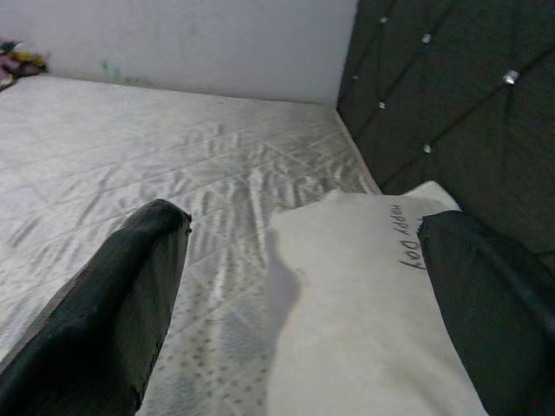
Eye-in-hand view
The camera sees the spot at [335, 139] at a depth of 109 cm.
The camera sees the spot at [469, 188] at a depth of 56 cm.
The camera sees the spot at [86, 222] at a depth of 67 cm.
The camera sees the spot at [458, 298] at a depth of 9 cm.
The camera sees the spot at [276, 278] at a depth of 50 cm.
The camera sees the spot at [350, 373] at a depth of 33 cm.
